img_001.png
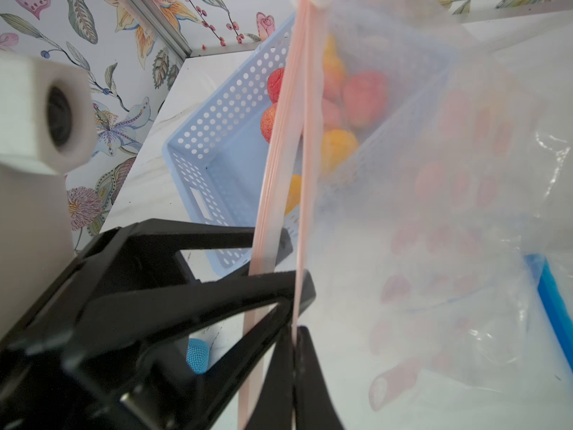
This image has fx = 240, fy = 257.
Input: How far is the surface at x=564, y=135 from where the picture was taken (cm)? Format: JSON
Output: {"answer_cm": 24.5}
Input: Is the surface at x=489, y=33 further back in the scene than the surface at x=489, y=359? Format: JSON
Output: {"answer": true}
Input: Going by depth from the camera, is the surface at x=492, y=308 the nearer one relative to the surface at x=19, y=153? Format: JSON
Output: {"answer": false}
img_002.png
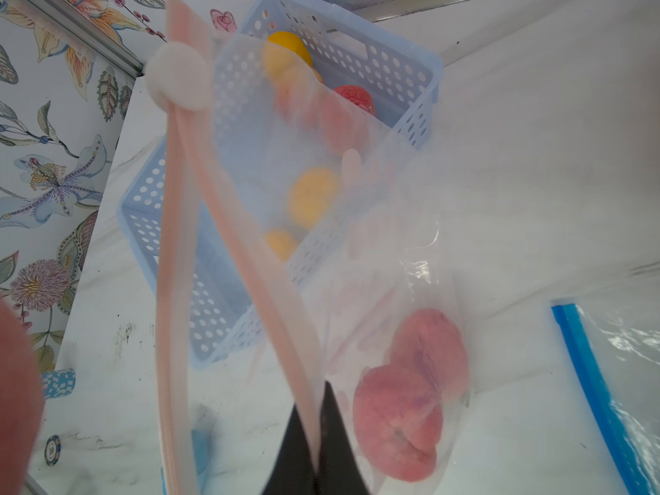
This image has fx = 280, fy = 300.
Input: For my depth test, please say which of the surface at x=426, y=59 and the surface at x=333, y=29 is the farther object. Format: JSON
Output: {"answer": "surface at x=333, y=29"}
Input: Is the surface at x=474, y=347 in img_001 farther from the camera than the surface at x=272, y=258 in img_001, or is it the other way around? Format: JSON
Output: {"answer": "surface at x=474, y=347 in img_001"}
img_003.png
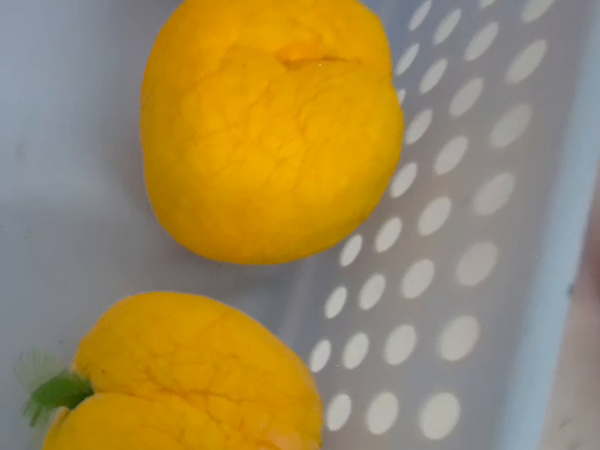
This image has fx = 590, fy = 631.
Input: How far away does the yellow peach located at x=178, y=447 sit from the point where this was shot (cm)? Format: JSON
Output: {"answer_cm": 10.4}
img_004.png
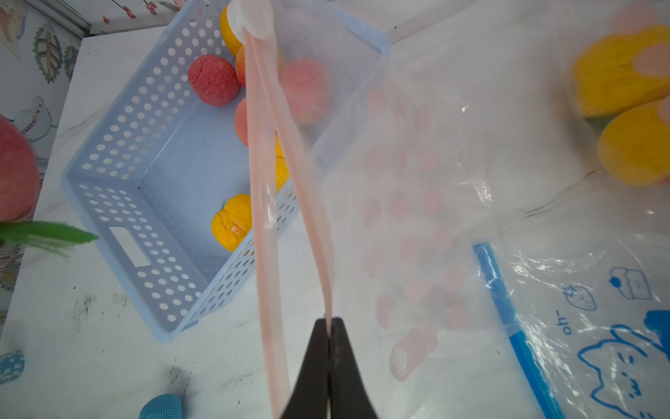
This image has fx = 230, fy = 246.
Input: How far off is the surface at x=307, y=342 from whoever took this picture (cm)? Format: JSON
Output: {"answer_cm": 26.6}
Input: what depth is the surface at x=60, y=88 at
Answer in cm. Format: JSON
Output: {"answer_cm": 47.8}
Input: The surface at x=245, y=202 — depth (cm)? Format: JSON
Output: {"answer_cm": 25.0}
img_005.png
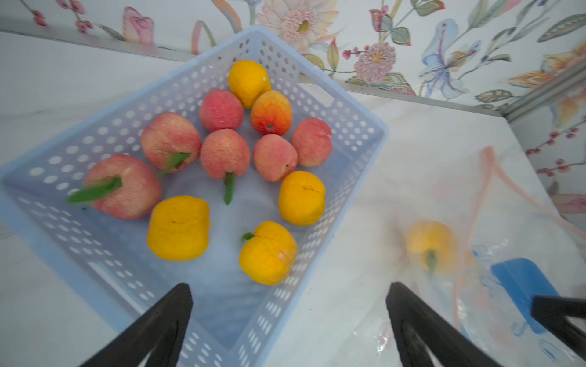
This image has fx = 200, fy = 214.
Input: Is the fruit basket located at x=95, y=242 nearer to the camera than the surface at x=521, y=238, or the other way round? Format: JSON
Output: {"answer": "fruit basket located at x=95, y=242"}
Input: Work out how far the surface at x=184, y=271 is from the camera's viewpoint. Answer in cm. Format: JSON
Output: {"answer_cm": 23.3}
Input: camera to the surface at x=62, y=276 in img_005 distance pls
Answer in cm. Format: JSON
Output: {"answer_cm": 14.7}
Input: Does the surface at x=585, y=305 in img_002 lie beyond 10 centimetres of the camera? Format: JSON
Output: {"answer": true}
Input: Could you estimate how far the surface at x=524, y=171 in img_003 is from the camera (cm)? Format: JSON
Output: {"answer_cm": 14.3}
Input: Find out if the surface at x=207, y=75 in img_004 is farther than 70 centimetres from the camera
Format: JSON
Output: {"answer": false}
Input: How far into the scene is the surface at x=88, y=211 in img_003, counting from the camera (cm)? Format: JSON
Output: {"answer_cm": 16.5}
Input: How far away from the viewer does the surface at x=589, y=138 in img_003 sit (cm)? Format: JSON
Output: {"answer_cm": 13.9}
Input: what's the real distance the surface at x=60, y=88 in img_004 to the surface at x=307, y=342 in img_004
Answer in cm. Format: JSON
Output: {"answer_cm": 67.2}
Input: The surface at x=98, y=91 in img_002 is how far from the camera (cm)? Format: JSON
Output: {"answer_cm": 53.9}
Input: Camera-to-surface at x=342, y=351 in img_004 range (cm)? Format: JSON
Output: {"answer_cm": 7.5}
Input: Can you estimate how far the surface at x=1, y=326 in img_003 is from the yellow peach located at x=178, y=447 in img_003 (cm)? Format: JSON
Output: {"answer_cm": 7.2}
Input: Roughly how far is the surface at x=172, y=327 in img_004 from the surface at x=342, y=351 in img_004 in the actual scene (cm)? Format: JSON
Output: {"answer_cm": 22.9}
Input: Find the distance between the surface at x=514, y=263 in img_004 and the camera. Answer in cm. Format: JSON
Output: {"answer_cm": 23.0}
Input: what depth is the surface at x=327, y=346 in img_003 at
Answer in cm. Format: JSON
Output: {"answer_cm": 16.8}
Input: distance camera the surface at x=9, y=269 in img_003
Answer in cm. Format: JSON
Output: {"answer_cm": 15.0}
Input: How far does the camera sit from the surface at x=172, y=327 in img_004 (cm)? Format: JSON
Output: {"answer_cm": 22.8}
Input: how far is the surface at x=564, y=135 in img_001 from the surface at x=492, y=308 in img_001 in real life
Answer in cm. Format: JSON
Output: {"answer_cm": 19.0}
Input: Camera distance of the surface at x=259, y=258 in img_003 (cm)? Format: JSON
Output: {"answer_cm": 15.2}
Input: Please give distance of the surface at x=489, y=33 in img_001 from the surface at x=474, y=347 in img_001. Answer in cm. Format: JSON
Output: {"answer_cm": 37.1}
